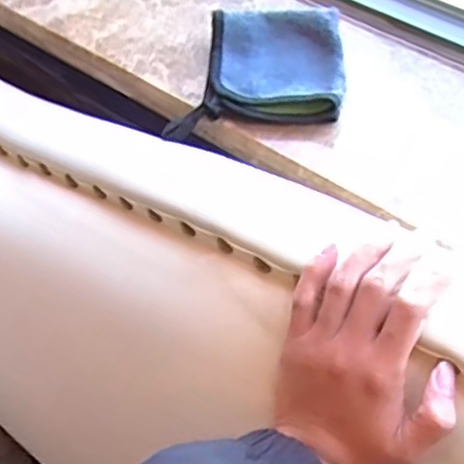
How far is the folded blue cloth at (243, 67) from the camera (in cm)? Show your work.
Opposite edges: (169, 122), (336, 121)
Real size ≈ 13.2 cm
Size in the image = √((336 − 169)² + (122 − 121)²) = 167 px
Focal length ≈ 670 px
Distance = focal length × real size / size in the image = 670 × 13.2 / 167 = 53.0 cm
